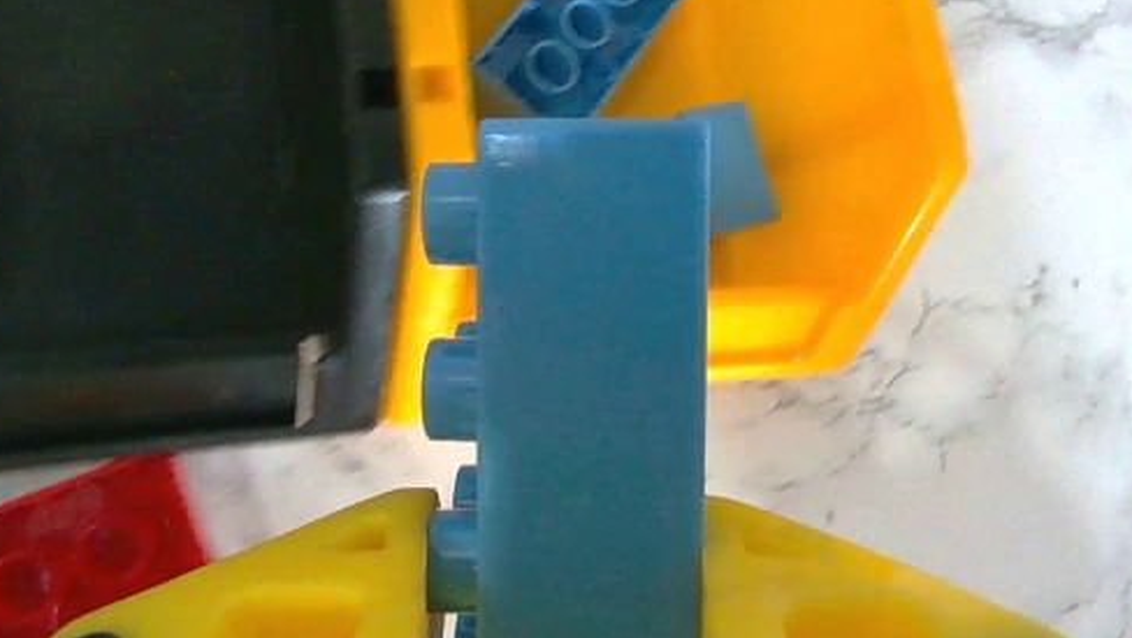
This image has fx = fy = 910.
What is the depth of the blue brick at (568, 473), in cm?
7.3
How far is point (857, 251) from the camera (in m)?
0.214
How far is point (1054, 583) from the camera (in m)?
0.286
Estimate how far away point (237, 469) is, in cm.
20.4
